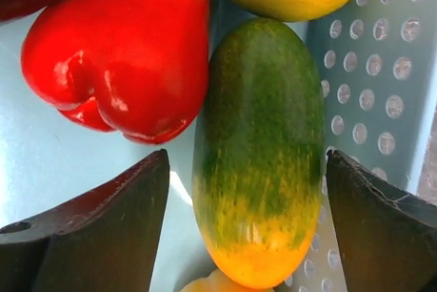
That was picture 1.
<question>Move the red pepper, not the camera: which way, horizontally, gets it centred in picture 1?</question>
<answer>Right</answer>
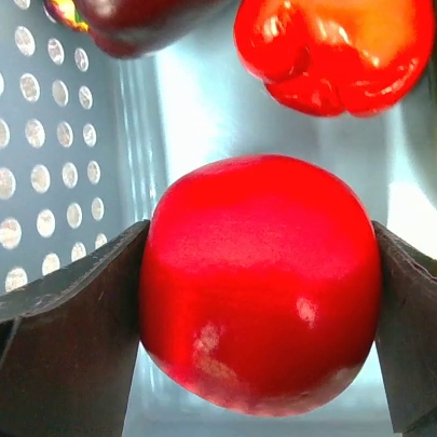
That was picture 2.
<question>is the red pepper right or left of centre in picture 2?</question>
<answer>Right</answer>
